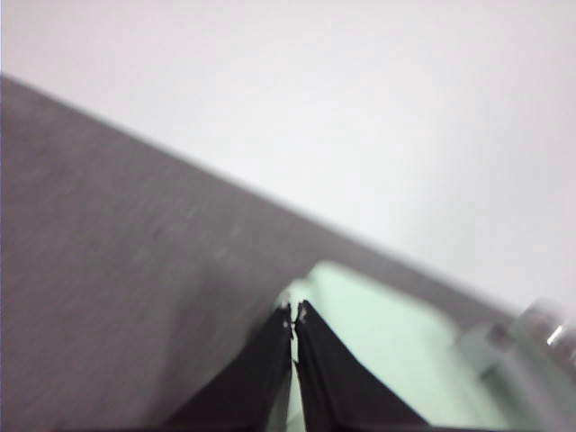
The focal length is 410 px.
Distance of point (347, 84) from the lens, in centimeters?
67.8 centimeters
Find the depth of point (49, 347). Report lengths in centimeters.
26.9 centimeters
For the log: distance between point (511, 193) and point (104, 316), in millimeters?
753 millimeters
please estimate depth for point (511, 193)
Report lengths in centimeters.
79.7 centimeters
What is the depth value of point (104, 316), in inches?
12.4 inches
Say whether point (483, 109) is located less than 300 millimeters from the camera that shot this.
no
